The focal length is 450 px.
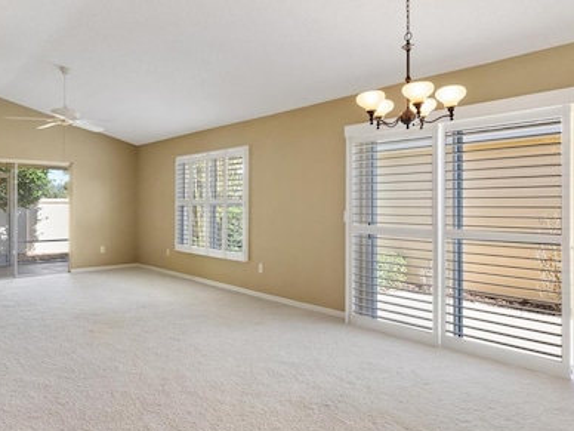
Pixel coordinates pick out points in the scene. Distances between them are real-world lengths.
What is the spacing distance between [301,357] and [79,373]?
1.78m

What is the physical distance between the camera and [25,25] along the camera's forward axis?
14.0 feet

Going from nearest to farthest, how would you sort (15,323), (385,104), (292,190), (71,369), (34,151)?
(385,104), (71,369), (15,323), (292,190), (34,151)

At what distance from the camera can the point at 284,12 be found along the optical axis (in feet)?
11.9

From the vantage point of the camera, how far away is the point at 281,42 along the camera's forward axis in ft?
13.6

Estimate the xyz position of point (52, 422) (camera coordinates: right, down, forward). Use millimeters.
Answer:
(-1399, 1232, 2608)

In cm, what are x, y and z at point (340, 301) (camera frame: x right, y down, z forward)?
(60, 98, 524)

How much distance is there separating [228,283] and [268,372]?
134 inches

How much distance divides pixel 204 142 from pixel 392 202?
366 centimetres

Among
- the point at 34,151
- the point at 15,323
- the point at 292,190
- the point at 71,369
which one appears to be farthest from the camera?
the point at 34,151

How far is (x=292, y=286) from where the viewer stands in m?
5.85

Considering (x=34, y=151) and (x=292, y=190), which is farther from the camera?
(x=34, y=151)

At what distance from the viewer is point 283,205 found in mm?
5940

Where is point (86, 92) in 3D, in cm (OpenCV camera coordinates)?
(-285, -174, 618)

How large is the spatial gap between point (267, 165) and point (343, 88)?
1.66 metres

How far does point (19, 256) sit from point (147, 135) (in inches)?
155

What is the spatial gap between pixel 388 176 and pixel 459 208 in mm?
807

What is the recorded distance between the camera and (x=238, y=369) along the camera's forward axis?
357 centimetres

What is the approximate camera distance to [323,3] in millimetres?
3441

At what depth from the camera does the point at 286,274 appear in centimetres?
593

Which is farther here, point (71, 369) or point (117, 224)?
point (117, 224)

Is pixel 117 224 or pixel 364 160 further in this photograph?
pixel 117 224

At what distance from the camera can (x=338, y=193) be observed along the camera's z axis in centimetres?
524
